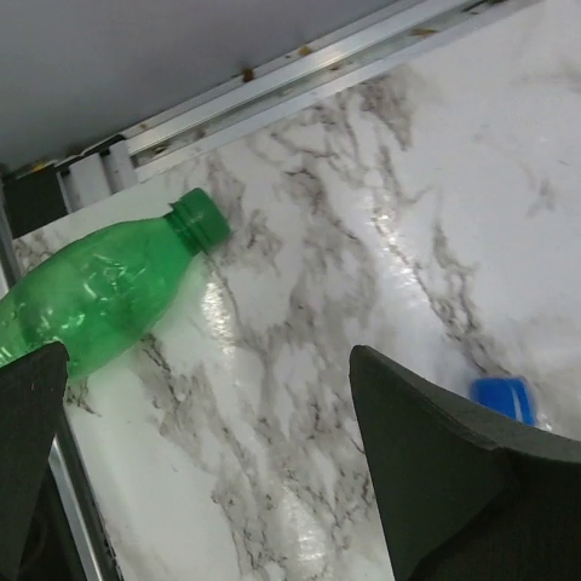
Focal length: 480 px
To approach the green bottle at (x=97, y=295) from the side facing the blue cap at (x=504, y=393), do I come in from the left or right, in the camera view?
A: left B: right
B
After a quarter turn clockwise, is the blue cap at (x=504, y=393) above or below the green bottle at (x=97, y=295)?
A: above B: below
B
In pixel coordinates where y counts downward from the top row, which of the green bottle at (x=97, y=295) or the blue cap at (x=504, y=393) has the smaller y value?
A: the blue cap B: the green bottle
B
